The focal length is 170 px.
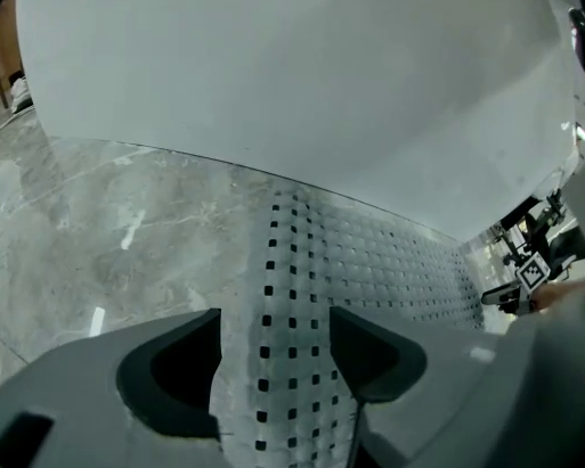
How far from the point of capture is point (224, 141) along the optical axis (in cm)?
23.5

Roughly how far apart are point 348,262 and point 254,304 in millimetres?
148

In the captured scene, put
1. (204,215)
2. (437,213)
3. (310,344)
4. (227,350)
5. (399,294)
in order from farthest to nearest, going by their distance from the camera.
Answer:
(437,213), (399,294), (204,215), (310,344), (227,350)

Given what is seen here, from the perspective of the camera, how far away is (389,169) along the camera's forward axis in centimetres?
28.4

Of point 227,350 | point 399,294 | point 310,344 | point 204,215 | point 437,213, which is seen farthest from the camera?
point 437,213

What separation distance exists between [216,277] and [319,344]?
0.440 feet

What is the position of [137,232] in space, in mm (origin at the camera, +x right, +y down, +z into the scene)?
(-179, 0, 156)

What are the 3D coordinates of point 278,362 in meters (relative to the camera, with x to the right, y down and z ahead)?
(-0.011, 0.127, 0.147)

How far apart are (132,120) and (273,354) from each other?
0.382 meters

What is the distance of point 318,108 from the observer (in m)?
0.200

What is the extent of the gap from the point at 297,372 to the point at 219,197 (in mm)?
232

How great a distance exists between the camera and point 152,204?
179mm

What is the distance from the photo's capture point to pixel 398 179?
11.90 inches

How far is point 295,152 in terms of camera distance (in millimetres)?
258

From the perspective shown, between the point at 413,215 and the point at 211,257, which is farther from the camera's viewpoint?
the point at 413,215

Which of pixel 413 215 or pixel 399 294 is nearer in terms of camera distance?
pixel 399 294

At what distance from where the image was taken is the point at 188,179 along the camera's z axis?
8.69 inches

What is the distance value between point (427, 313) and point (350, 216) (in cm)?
23.1

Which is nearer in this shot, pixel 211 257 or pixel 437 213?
pixel 211 257

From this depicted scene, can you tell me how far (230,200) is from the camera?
0.751ft

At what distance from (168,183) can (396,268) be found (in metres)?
0.395

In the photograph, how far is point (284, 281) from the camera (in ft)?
0.644

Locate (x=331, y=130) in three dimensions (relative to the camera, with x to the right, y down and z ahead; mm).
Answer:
(59, -152, 227)
